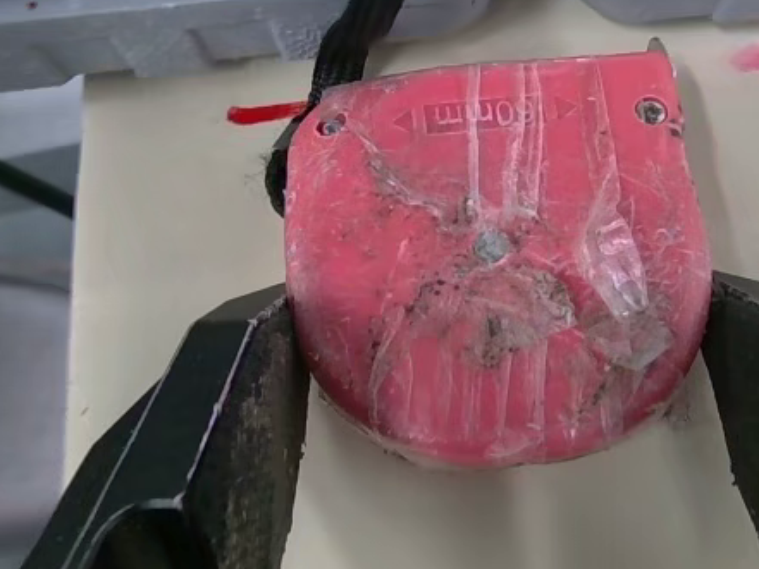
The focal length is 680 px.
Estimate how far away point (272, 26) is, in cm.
11.0
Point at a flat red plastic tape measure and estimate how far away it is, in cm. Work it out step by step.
Position in the image: (489, 274)
Edges: (286, 283), (706, 246)
Apparent size = √((706 − 286)² + (283 − 246)²) = 422 px
Real size ≈ 5.7 cm
Distance from the camera = focal length × real size ÷ apparent size = 680 × 5.7 ÷ 422 = 9.2 cm
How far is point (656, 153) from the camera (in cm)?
9.3
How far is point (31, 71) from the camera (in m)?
0.110
